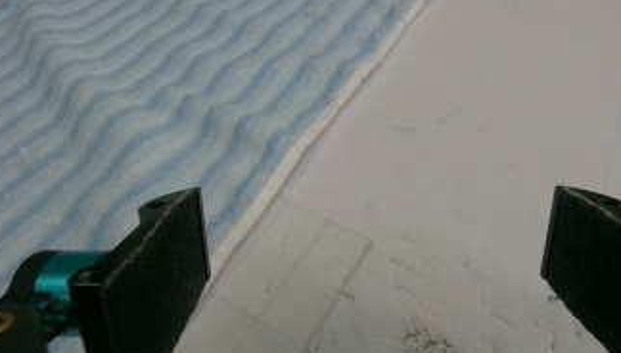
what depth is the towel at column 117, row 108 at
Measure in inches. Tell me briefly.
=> The towel at column 117, row 108 appears at a camera distance of 8.7 inches.
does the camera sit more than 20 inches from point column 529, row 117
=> No.
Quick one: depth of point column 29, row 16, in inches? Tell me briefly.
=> The range from the camera to point column 29, row 16 is 11.3 inches.
